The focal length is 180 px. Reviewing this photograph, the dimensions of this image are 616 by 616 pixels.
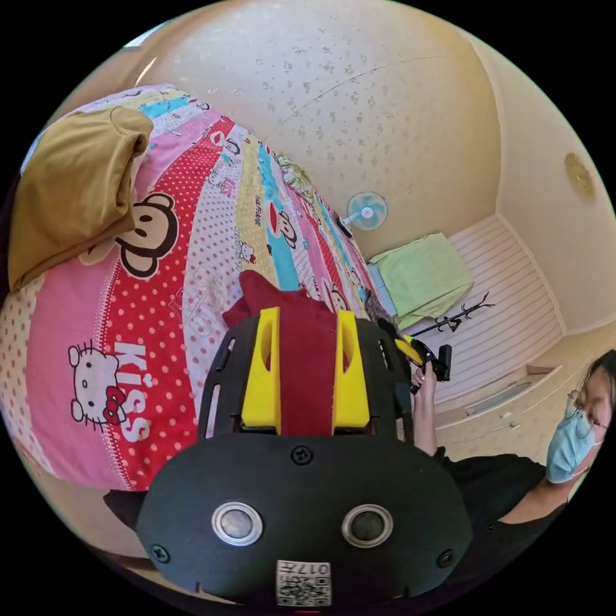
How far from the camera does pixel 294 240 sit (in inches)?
25.18

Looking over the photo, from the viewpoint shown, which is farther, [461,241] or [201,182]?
[461,241]

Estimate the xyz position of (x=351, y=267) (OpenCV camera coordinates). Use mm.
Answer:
(267, -304, 1141)

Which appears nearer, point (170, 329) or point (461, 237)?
point (170, 329)

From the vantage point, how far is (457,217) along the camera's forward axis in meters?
1.822

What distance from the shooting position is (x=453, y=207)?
5.478ft

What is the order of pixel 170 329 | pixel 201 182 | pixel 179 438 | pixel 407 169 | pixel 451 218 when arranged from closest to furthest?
pixel 179 438 < pixel 170 329 < pixel 201 182 < pixel 407 169 < pixel 451 218

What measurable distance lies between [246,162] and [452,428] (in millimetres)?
2400

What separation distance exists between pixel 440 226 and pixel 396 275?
101.6 centimetres

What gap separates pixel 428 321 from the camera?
2188 millimetres

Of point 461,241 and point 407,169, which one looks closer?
point 407,169

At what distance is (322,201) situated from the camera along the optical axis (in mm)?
1430

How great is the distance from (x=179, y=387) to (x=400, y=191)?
2175mm

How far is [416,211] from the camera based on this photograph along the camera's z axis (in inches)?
68.60

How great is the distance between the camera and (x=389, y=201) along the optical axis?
159.4 centimetres

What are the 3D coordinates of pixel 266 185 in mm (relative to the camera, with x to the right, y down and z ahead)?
(-186, -551, 650)

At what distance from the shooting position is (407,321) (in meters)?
2.239

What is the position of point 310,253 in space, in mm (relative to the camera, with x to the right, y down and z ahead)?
(1, -246, 703)

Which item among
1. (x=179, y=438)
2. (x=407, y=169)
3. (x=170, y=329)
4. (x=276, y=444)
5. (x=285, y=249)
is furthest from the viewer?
(x=407, y=169)

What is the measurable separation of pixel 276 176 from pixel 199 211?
0.768 m

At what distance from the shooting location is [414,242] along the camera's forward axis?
2177 mm

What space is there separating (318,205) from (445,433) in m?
2.237

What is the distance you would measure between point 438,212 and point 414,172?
78.2 cm
